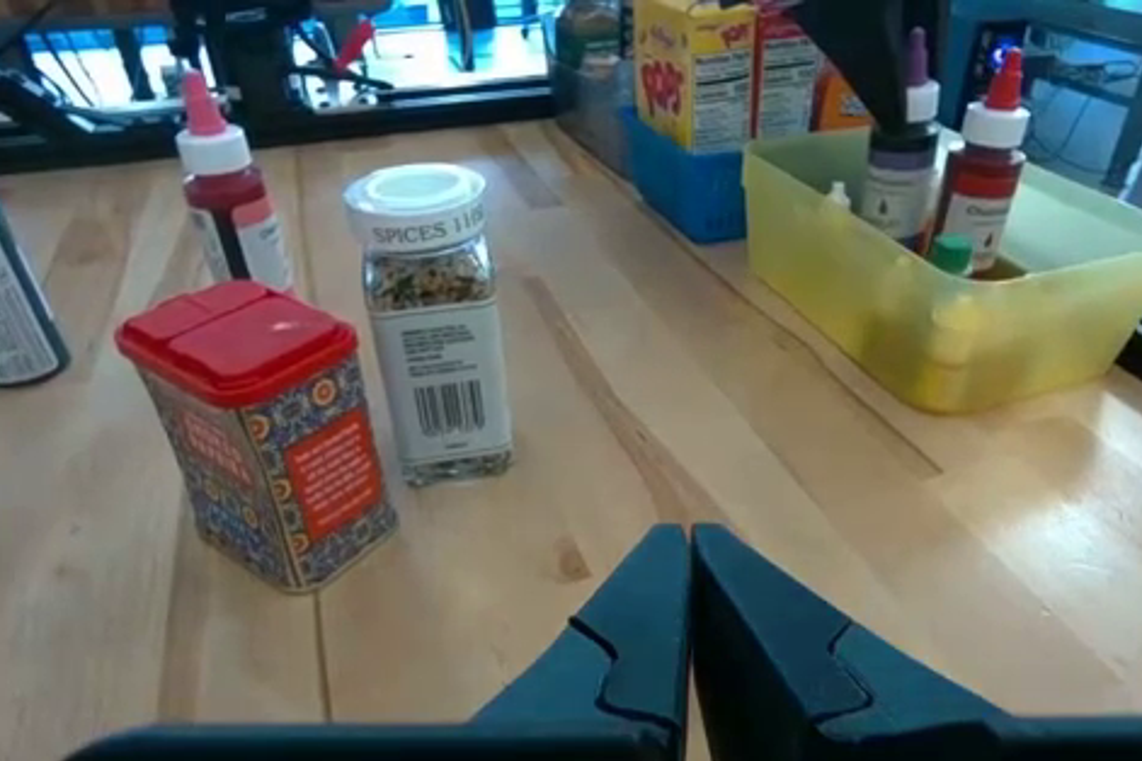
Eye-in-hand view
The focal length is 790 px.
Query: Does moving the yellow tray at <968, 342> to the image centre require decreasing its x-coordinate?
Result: Yes.
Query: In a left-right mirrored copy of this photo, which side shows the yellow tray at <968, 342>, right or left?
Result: Left.
